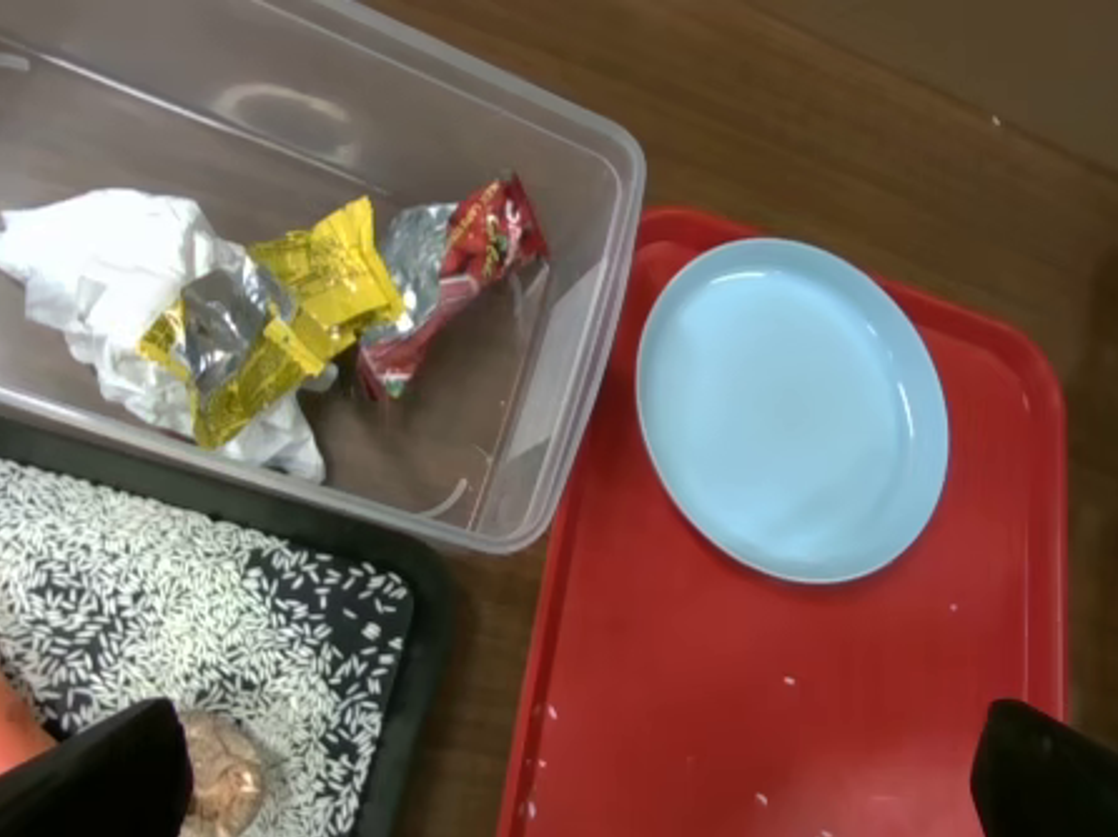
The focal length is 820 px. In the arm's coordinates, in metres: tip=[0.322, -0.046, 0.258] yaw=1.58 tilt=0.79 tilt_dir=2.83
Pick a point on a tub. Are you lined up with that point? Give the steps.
Tub: at (587, 251)
Going straight down, the gripper lands at: (383, 700)
Offset right in the image: about 0.067 m
Offset up in the image: about 0.189 m
Image right, in the arm's axes = (cos(yaw), sin(yaw)) = (cos(1.58), sin(1.58)) = (-0.009, 1.000)
Image up, in the arm's axes = (-sin(yaw), cos(yaw)) = (-1.000, -0.009)
Move = offset right * image right + offset up * image up = 0.067 * (-0.009, 1.000) + 0.189 * (-1.000, -0.009) = (-0.190, 0.065) m
Goal = tip + move = (0.322, -0.046) + (-0.190, 0.065) = (0.132, 0.019) m
Distance to move = sqrt((-0.190)^2 + 0.065^2) = 0.201 m
Lined up (within 0.02 m)? 0.201 >= 0.02, so no
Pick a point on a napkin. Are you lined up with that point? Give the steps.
Napkin: at (101, 264)
Going straight down, the gripper lands at: (383, 700)
Offset right in the image: about -0.125 m
Offset up in the image: about 0.162 m
Image right, in the arm's axes = (cos(yaw), sin(yaw)) = (cos(1.58), sin(1.58)) = (-0.009, 1.000)
Image up, in the arm's axes = (-sin(yaw), cos(yaw)) = (-1.000, -0.009)
Move = offset right * image right + offset up * image up = -0.125 * (-0.009, 1.000) + 0.162 * (-1.000, -0.009) = (-0.161, -0.126) m
Goal = tip + move = (0.322, -0.046) + (-0.161, -0.126) = (0.161, -0.172) m
Distance to move = sqrt((-0.161)^2 + (-0.126)^2) = 0.204 m
Lined up (within 0.02 m)? 0.204 >= 0.02, so no
